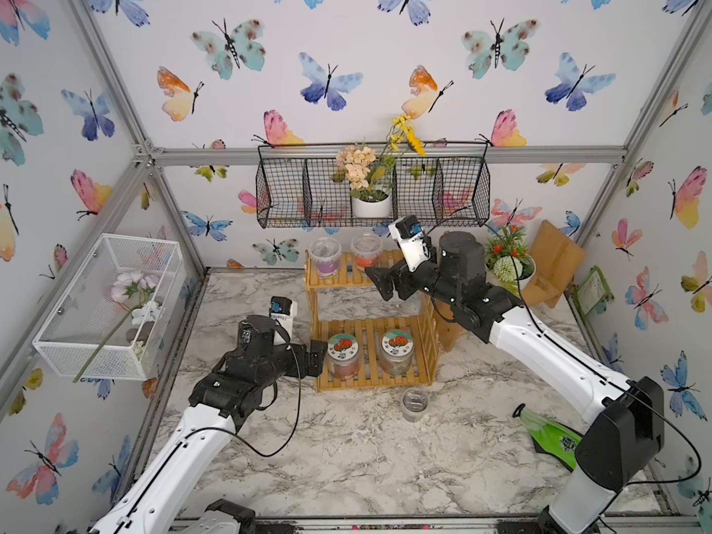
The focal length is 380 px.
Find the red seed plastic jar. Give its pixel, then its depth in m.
(365, 249), 0.802 m
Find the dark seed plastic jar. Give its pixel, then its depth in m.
(415, 401), 0.888 m
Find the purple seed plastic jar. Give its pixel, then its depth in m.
(325, 252), 0.799 m
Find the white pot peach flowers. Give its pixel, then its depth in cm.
(370, 176), 87.8 cm
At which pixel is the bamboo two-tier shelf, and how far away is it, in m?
(394, 351), 0.919 m
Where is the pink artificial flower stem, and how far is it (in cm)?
(134, 289), 75.8 cm
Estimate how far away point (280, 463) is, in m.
0.860
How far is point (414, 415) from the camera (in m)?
0.881
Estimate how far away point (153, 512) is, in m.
0.421
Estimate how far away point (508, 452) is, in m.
0.871
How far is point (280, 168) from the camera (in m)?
0.961
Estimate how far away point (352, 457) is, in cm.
86.3
